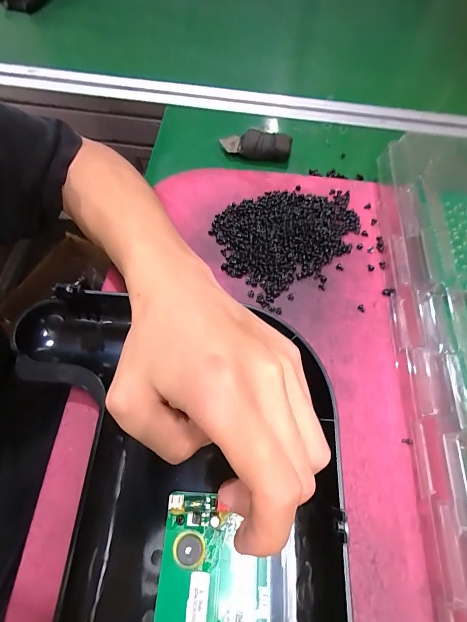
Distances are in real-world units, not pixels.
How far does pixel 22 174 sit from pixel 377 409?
0.311 metres

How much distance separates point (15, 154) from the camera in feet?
0.801

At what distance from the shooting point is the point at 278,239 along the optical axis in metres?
0.287

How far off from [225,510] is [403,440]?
13.0cm

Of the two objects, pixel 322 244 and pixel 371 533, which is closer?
pixel 371 533

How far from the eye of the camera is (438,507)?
0.206m

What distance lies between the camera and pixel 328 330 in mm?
267

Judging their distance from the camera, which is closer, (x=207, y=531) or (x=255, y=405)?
(x=255, y=405)

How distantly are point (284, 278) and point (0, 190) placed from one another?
0.223 metres

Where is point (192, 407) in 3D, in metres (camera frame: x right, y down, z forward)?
(-0.016, 0.038, 0.133)

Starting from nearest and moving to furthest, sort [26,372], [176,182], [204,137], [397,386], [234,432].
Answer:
[234,432] < [26,372] < [397,386] < [176,182] < [204,137]

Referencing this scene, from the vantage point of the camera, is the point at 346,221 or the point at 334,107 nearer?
the point at 346,221

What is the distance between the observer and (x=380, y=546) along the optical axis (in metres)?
0.207

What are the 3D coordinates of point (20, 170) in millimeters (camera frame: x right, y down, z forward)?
(-155, -103, 247)

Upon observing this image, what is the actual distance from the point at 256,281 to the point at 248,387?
0.159m

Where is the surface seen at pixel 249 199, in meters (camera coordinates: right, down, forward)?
(0.015, -0.105, 0.318)

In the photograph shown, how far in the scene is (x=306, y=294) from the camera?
28.1cm

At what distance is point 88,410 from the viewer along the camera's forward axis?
0.230 meters

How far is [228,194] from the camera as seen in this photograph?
12.55 inches

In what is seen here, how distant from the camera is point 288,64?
0.551m

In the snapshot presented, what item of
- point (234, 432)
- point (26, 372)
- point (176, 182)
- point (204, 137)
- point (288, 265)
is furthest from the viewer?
point (204, 137)

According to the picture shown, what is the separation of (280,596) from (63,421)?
0.554ft

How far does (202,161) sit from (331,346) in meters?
0.233
